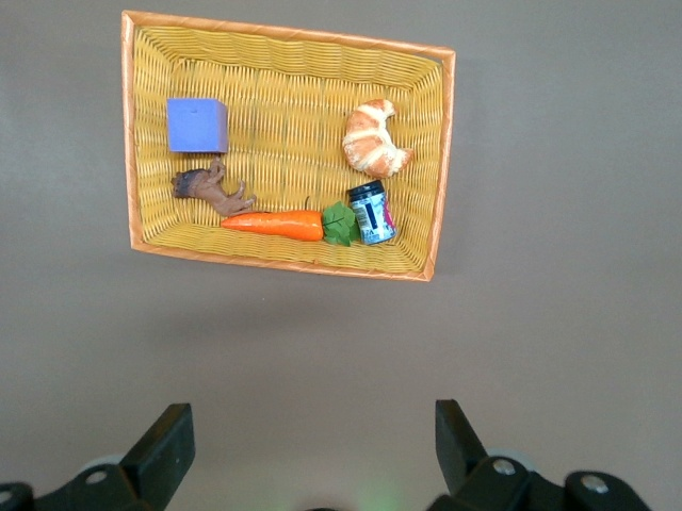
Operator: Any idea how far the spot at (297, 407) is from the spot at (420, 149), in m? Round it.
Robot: ~0.42 m
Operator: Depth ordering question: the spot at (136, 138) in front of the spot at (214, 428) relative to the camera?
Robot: yep
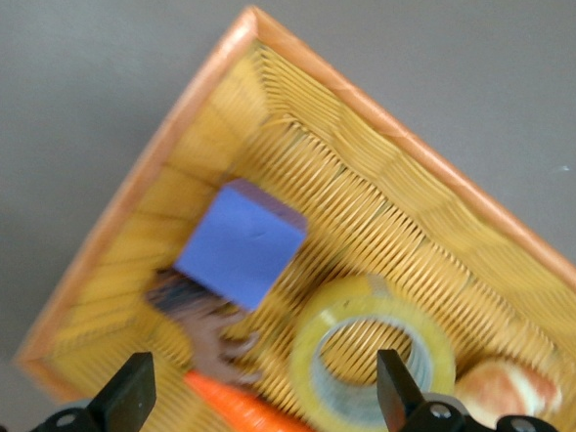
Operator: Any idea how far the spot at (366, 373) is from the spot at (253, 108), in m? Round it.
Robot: ~0.22 m
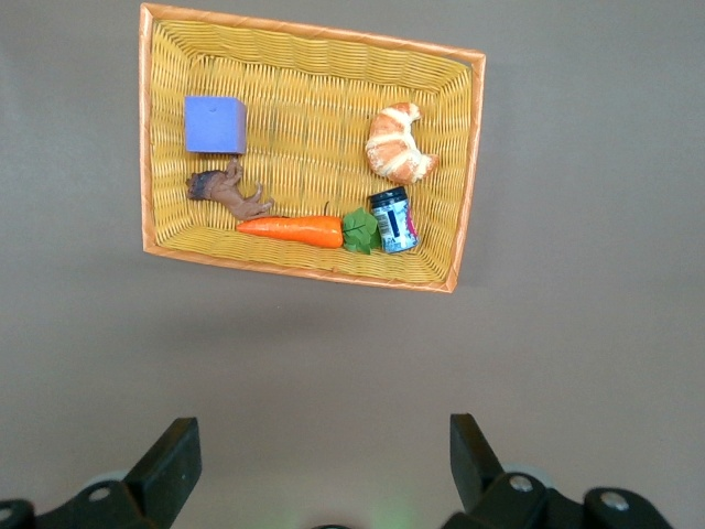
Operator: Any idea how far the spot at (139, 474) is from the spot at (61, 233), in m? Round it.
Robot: ~0.58 m
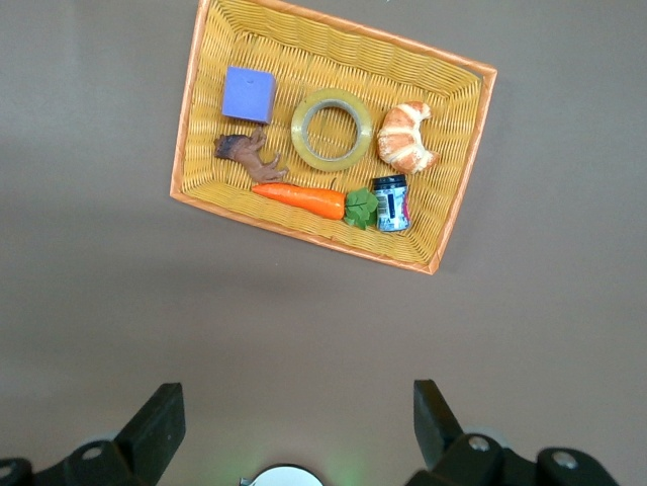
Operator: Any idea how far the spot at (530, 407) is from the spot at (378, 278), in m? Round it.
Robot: ~0.34 m
